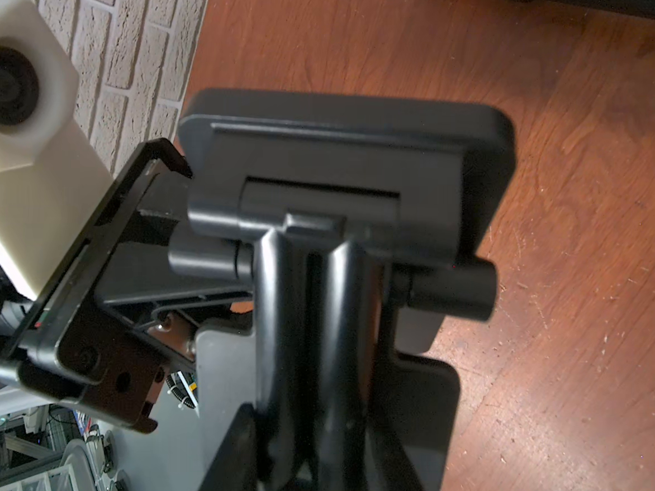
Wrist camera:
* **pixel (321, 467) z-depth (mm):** 83
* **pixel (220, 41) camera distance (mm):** 512
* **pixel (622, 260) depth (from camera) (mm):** 238
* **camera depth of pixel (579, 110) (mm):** 247
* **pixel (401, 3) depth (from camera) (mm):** 325
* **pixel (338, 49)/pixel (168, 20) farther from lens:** pixel (168, 20)
